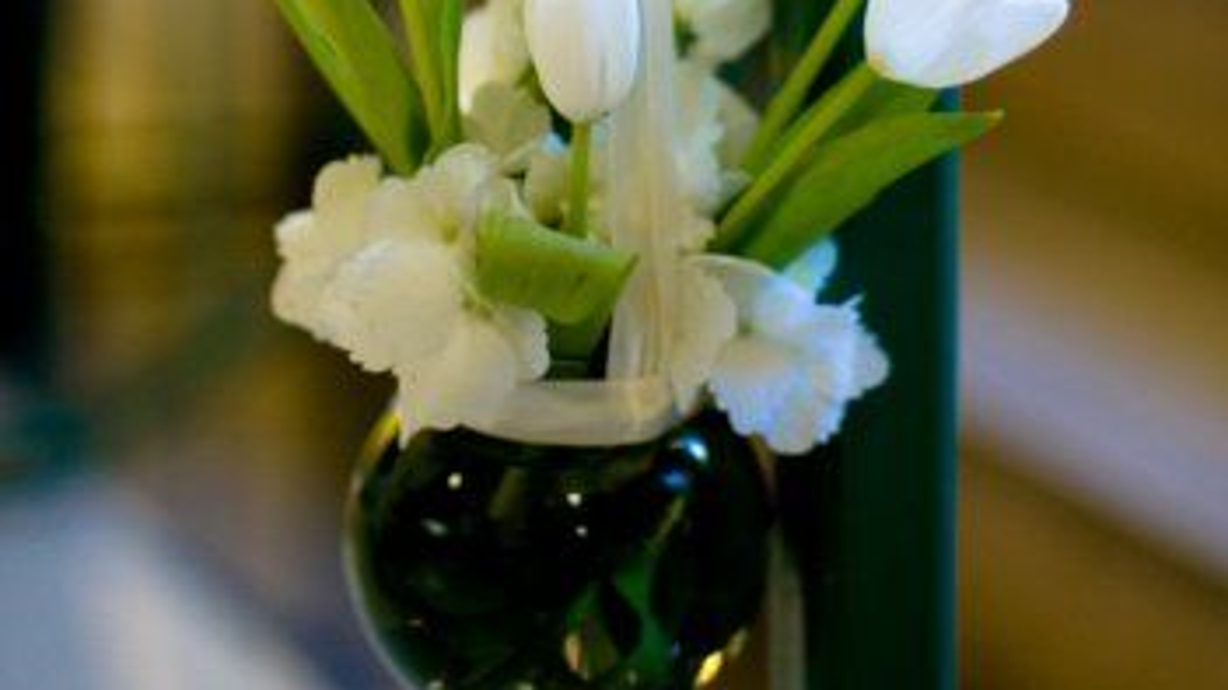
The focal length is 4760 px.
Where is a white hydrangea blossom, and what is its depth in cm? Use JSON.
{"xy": [411, 285], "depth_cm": 112.0}
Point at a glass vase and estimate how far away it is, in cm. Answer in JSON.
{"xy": [558, 576], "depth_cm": 116.3}
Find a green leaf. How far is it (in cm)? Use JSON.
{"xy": [337, 29], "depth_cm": 117.8}
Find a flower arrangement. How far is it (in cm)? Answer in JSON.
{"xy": [558, 57], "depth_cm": 109.5}
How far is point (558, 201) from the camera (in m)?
1.165
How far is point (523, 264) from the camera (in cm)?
111.9
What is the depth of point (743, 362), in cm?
113.4
